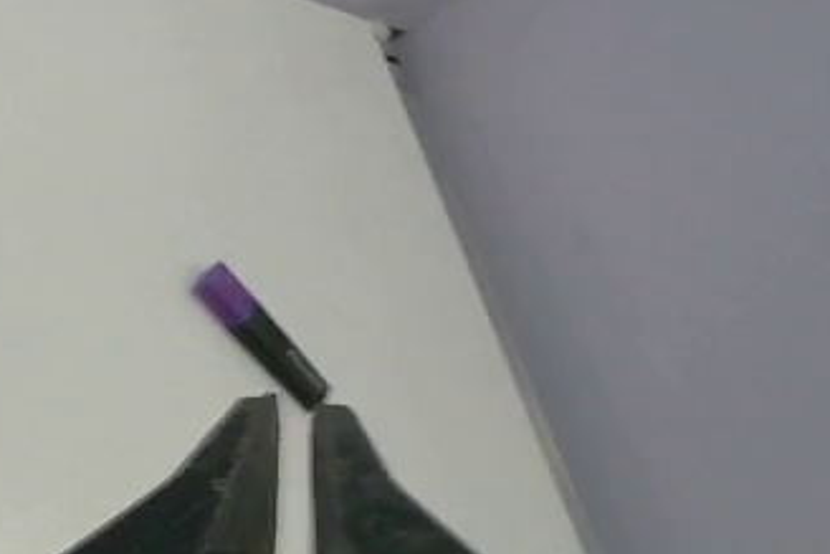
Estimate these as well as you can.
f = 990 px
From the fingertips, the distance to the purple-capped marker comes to four hundred eighteen millimetres.
